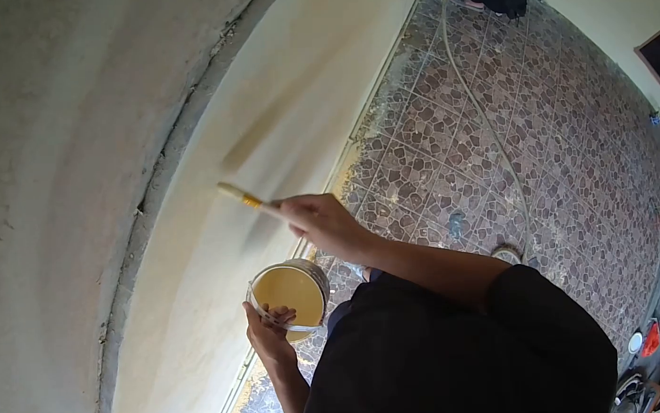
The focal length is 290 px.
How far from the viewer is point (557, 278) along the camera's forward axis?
1.273m

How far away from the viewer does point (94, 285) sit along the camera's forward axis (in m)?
0.258

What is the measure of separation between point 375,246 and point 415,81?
1355 mm

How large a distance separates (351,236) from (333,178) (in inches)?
41.59

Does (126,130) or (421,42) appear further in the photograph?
(421,42)

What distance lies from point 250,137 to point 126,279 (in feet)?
0.944

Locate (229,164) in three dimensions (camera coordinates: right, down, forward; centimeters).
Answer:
(-15.3, -6.6, 42.5)

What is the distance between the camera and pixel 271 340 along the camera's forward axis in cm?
41.8

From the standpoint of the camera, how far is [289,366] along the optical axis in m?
0.413

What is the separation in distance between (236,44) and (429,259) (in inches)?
14.72

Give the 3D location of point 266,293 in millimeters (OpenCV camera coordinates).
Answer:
(-198, 271, 871)

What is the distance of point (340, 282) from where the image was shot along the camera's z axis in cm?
141.9

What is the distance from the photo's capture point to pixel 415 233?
1399mm

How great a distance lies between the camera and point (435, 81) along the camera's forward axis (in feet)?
4.661

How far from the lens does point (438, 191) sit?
1.385 meters

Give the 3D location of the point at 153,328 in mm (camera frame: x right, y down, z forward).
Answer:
(-278, 190, 368)

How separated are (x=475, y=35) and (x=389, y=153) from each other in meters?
0.994

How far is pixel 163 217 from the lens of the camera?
12.45 inches

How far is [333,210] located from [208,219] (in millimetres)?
210
